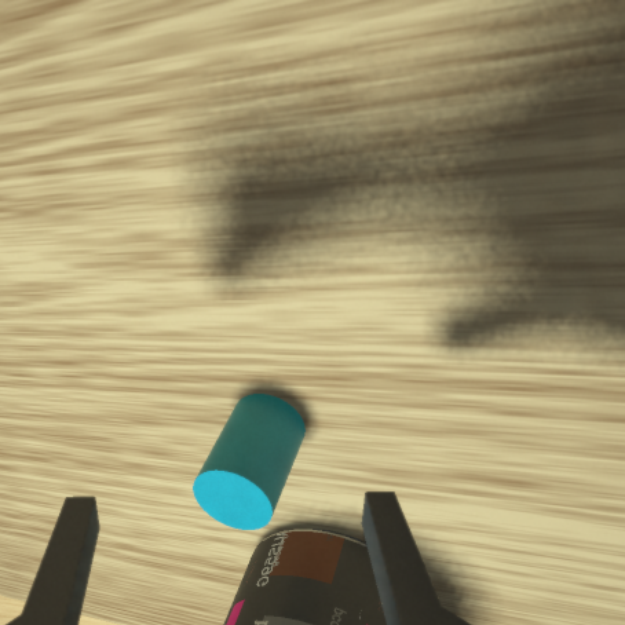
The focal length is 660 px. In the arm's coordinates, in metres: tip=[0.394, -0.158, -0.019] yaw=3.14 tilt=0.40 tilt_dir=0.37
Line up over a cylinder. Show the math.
Cylinder: pixel (251, 463)
Going straight down, the gripper lands at: (311, 339)
Offset right in the image ~ -0.009 m
Offset up in the image ~ -0.028 m
Image right, in the arm's axes = (cos(yaw), sin(yaw)) = (cos(3.14), sin(3.14)) = (-1.000, 0.002)
Image up, in the arm's axes = (-sin(yaw), cos(yaw)) = (-0.002, -1.000)
Move = offset right * image right + offset up * image up = -0.009 * (-1.000, 0.002) + (-0.028) * (-0.002, -1.000) = (0.009, 0.028) m
New position = tip + move = (0.394, -0.158) + (0.009, 0.028) = (0.403, -0.130) m
Length of the move = sqrt(0.009**2 + 0.028**2) = 0.029 m
Lined up to begin with (within 0.02 m)? 0.029 >= 0.02, so no
